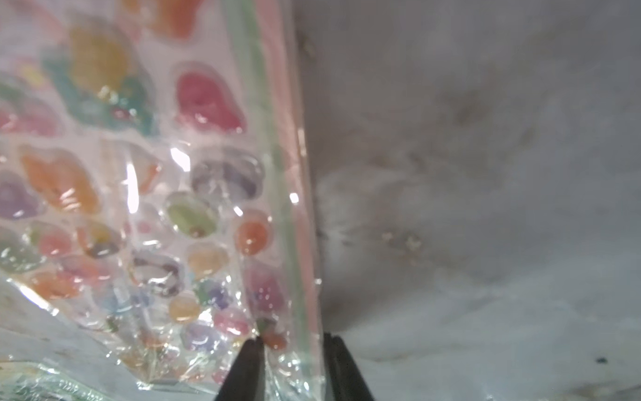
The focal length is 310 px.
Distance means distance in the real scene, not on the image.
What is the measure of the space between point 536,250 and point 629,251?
0.02 meters

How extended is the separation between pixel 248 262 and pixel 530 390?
4.54 inches

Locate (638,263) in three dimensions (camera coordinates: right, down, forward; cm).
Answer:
(6.3, 1.1, 6.9)

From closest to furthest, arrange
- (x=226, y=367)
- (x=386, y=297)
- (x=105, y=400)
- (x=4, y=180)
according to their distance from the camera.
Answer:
(x=4, y=180)
(x=386, y=297)
(x=226, y=367)
(x=105, y=400)

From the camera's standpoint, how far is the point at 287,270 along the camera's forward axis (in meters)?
0.07

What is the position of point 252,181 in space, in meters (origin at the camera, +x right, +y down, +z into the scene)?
(-0.013, -0.003, 0.056)

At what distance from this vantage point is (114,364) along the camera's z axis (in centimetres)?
14.0

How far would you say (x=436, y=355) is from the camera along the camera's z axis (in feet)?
0.35

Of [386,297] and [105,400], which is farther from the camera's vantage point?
[105,400]

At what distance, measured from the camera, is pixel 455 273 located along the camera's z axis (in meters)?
0.07

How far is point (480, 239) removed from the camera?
0.217 ft

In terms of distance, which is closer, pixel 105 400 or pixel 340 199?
pixel 340 199

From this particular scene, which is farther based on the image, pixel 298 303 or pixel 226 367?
pixel 226 367

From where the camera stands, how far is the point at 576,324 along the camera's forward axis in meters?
0.09

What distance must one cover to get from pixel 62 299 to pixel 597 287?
5.61 inches

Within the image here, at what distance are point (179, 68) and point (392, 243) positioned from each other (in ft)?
0.17

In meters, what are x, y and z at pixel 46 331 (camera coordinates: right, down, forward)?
(-0.106, 0.047, 0.117)

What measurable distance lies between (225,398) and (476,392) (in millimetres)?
101

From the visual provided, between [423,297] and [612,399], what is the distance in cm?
9.6

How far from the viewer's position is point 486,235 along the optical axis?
65 mm

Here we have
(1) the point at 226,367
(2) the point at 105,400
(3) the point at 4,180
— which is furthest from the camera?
(2) the point at 105,400

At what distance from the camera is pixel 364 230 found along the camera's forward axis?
65mm

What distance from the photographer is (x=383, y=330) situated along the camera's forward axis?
0.317 feet
